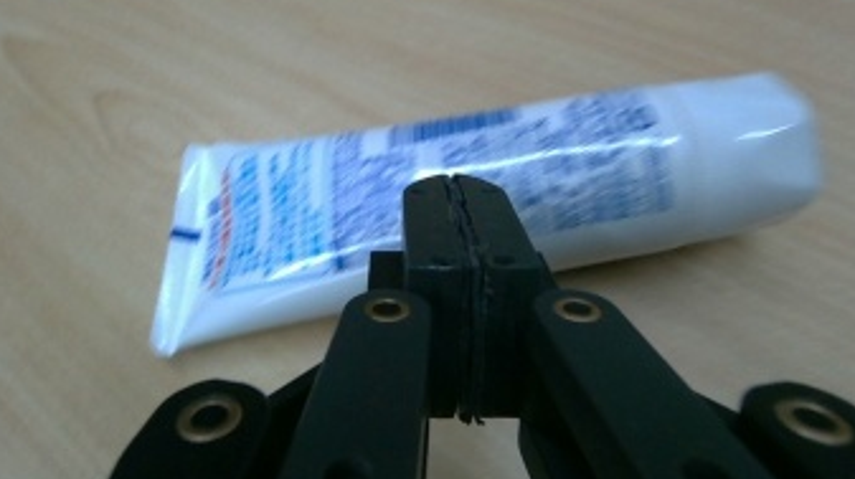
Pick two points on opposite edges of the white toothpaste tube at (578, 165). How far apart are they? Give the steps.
True size ≈ 16.0 cm
Opposite edges: (167, 253), (812, 116)
Size in pixels = √((812 − 167)² + (253 − 116)²) = 659 px
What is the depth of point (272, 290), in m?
0.134
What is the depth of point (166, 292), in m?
0.143
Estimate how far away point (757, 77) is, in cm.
13.0
